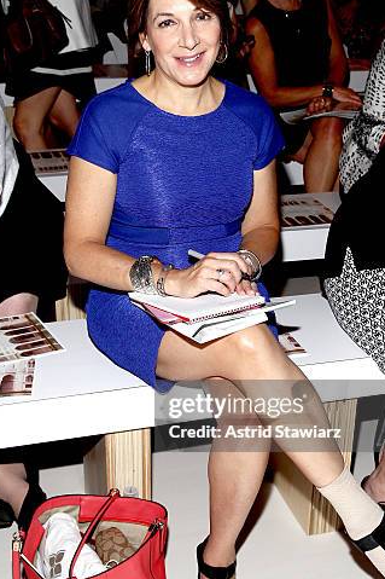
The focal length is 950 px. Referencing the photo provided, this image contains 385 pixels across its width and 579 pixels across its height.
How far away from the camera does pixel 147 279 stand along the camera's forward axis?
199 cm

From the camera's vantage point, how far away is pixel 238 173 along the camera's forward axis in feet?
7.21

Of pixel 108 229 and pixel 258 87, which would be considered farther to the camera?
pixel 258 87

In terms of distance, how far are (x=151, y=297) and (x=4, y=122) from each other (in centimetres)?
62

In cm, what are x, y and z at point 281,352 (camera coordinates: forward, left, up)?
(192, -18, -13)

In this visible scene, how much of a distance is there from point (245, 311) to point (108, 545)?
582 millimetres

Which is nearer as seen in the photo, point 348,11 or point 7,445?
point 7,445

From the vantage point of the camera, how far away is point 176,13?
2.04m

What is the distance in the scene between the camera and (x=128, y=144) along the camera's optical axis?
6.84 feet

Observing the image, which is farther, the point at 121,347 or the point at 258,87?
the point at 258,87

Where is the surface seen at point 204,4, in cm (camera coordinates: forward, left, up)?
(203, -3, 61)

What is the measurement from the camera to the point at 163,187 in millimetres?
2127

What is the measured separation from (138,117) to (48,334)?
596mm

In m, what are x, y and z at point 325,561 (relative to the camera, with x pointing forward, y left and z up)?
(2.35, -0.33, -0.67)

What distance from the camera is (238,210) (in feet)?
7.35

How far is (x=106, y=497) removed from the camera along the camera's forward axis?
6.73ft

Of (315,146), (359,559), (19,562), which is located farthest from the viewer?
(315,146)

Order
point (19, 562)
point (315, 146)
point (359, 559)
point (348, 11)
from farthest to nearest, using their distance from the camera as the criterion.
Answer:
point (348, 11), point (315, 146), point (359, 559), point (19, 562)

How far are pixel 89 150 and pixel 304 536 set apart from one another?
113cm

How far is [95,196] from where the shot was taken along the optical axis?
2074 millimetres

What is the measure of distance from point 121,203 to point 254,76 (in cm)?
181

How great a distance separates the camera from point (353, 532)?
1959 mm

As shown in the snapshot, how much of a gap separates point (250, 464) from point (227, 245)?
0.53 m
